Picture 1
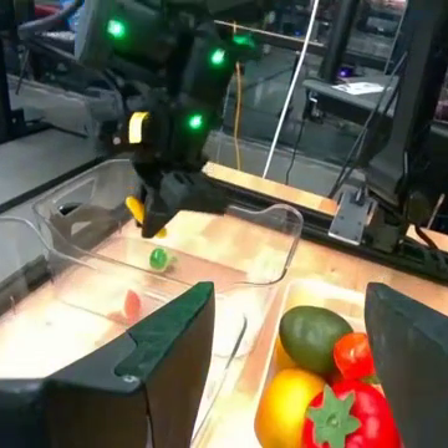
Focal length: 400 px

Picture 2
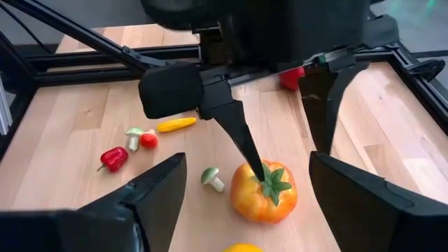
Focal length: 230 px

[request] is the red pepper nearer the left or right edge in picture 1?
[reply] right
